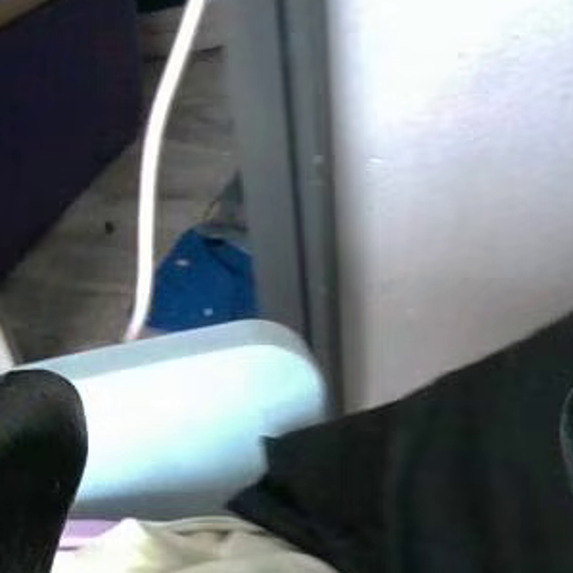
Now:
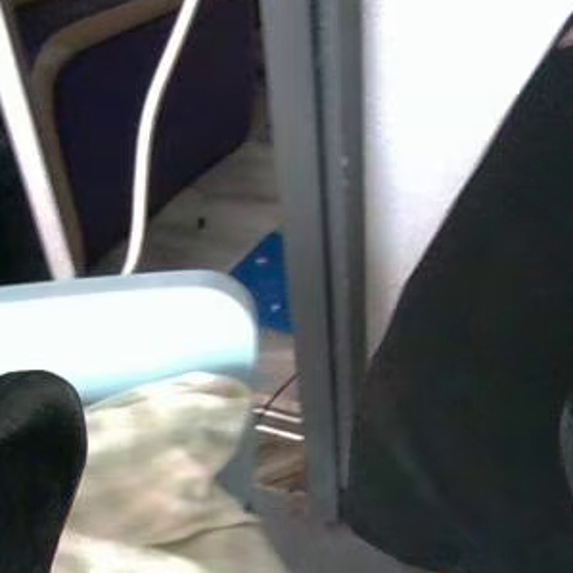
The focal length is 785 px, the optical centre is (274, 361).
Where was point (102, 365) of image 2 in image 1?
[143, 455]
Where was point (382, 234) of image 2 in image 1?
[357, 235]
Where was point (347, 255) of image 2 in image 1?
[322, 262]
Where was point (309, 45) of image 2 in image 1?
[273, 34]
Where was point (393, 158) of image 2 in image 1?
[365, 152]
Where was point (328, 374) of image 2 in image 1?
hidden
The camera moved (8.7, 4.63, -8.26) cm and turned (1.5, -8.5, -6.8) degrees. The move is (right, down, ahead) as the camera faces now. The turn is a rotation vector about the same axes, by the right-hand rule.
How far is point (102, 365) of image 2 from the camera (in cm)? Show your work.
Match in image 1: (143, 455)
Lens distortion: small
Corrected for the turn = (143, 455) rotated by (-1.5, 8.5, 6.8) degrees = (249, 465)
Shift in x = 249 - 102 = 147 px
Pixels from centre = 249 - 274 = -25 px
Depth = (focal length * move right - pixels from centre * move ahead) / shift = (785 * 8.7 - (-25) * (-8.26)) / 147 = (6829.5 - 206.5) / 147 = 6623 / 147 = 45.1 cm
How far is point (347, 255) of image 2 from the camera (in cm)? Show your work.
Match in image 1: (322, 262)
Lens distortion: small
Corrected for the turn = (322, 262) rotated by (-1.5, 8.5, 6.8) degrees = (451, 294)
Shift in x = 451 - 347 = 104 px
Pixels from centre = 451 - 274 = 177 px
Depth = (focal length * move right - pixels from centre * move ahead) / shift = (785 * 8.7 - 177 * (-8.26)) / 104 = (6829.5 - (-1462.02)) / 104 = 8291.52 / 104 = 79.7 cm
